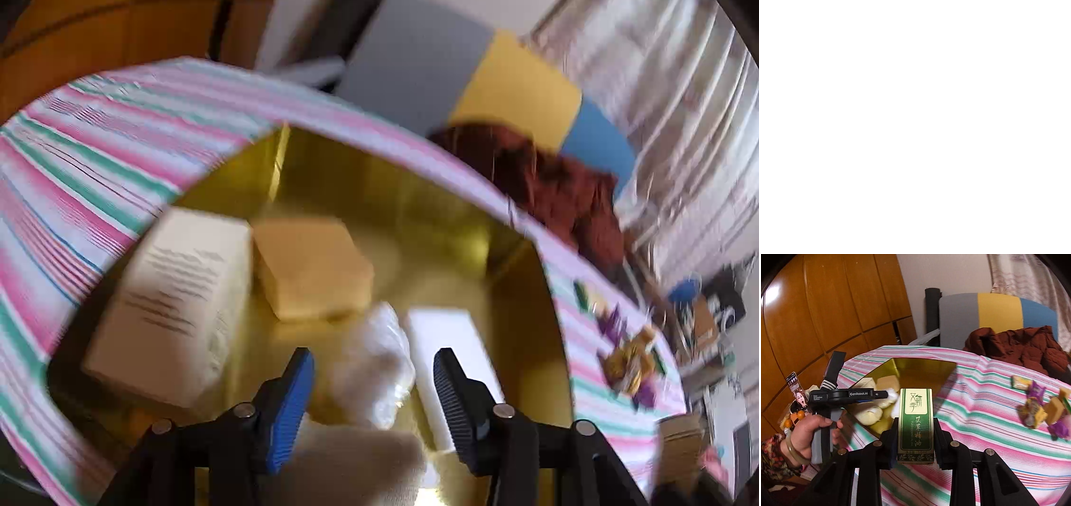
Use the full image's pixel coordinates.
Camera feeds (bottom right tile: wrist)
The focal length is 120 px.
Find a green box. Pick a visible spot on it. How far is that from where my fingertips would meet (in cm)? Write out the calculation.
Where the fingertips would meet: at (916, 422), depth ≈ 12.9 cm
Green box: at (915, 420), depth ≈ 10.3 cm
Forward = object depth - fingertip depth = 10.3 - 12.9 = -2.6 cm
Right of the fingertips ≈ -0.1 cm
Down from the fingertips ≈ -0.9 cm
Distance = sqrt(forward^2 + right^2 + down^2) = sqrt((-2.6)^2 + (-0.1)^2 + (-0.9)^2) = 2.8 cm
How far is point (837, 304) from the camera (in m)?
0.621
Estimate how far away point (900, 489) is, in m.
0.147
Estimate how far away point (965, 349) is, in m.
0.625
